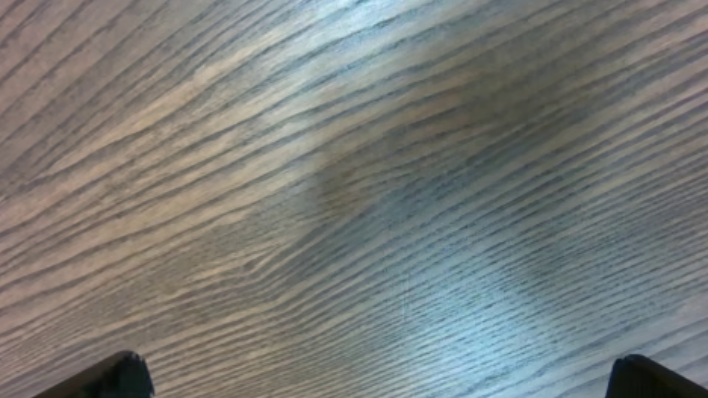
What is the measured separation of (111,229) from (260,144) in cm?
7.9

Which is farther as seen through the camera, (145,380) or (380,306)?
(380,306)

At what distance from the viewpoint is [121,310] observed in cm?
22.6

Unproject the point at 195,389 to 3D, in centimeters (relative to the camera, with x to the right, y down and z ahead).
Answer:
(-7.4, 9.0, 23.5)

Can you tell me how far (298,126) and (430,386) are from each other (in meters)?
0.12

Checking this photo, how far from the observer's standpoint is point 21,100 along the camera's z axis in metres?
0.20

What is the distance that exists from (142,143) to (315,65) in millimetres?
76

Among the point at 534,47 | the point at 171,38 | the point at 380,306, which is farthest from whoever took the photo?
the point at 380,306

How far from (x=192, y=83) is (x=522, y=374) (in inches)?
6.91

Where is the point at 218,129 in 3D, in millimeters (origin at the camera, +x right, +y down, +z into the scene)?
(-51, -26, 189)

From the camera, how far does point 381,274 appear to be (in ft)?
0.65

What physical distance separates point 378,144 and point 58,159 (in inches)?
5.21

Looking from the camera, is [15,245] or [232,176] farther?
[15,245]

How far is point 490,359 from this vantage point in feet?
0.66

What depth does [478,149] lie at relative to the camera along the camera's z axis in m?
0.17

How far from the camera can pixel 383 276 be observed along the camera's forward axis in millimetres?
198

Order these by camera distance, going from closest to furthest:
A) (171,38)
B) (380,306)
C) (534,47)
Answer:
(534,47), (171,38), (380,306)

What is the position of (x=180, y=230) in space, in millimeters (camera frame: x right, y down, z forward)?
(-71, 13, 206)

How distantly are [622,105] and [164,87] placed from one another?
0.16m

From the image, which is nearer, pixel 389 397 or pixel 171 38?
pixel 171 38

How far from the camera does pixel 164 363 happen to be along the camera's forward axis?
233mm

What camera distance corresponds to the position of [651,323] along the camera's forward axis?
7.26 inches

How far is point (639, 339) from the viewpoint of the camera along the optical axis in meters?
0.19
